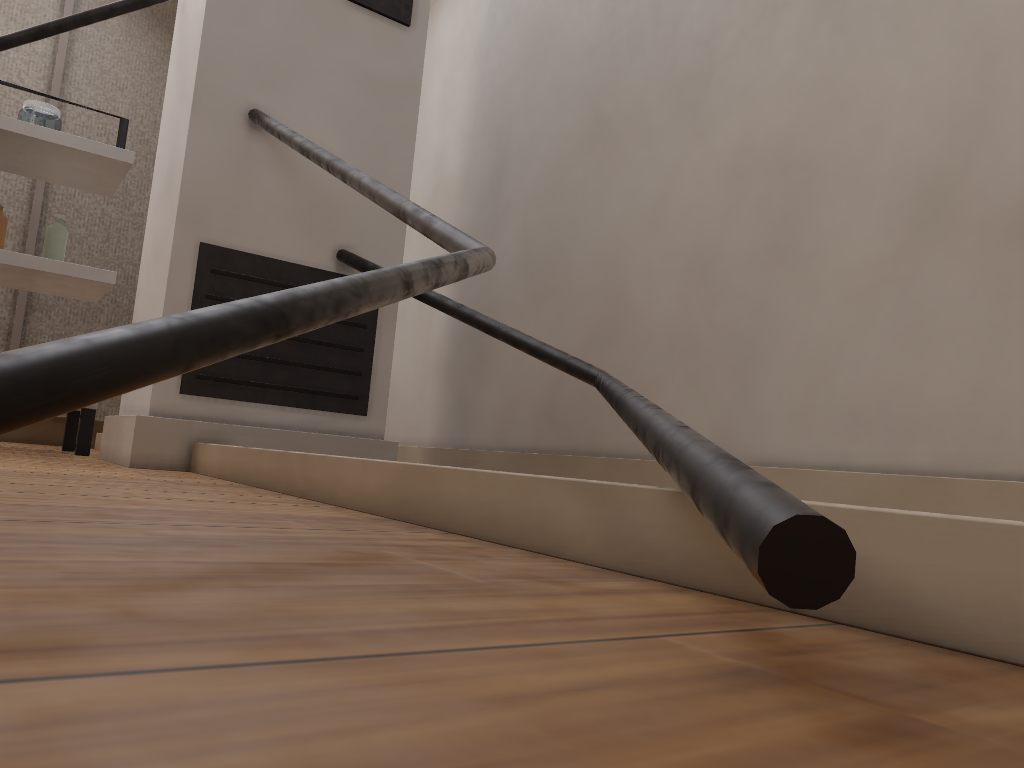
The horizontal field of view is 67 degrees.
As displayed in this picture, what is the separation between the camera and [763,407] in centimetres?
151.0

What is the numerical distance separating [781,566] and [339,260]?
6.268 ft

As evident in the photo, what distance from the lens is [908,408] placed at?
4.185 ft

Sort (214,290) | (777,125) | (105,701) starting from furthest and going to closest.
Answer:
1. (214,290)
2. (777,125)
3. (105,701)

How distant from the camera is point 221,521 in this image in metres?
0.740

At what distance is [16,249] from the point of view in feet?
10.119

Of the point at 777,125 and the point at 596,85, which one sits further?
the point at 596,85

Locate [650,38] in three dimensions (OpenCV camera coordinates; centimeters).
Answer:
(34.5, -86.0, 193.4)

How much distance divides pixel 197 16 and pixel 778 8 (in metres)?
1.411

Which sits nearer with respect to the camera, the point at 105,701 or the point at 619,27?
the point at 105,701

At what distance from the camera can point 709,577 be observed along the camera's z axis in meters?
0.541

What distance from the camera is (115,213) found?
3293 mm

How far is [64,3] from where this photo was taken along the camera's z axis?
10.545ft

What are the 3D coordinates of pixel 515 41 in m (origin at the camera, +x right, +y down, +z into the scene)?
(0.011, -1.090, 2.472)

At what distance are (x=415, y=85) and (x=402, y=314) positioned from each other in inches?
35.10

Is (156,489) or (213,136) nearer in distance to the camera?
(156,489)

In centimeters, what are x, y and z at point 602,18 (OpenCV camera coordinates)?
(24.6, -99.3, 210.9)

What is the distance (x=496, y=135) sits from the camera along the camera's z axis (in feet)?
8.169

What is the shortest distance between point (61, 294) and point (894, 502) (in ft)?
8.433

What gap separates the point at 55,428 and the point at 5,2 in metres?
1.717

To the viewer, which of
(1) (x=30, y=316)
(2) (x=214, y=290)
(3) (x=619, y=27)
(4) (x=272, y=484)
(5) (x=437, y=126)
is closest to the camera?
(4) (x=272, y=484)

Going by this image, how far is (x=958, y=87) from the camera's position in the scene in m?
1.279

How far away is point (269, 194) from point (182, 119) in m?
0.281
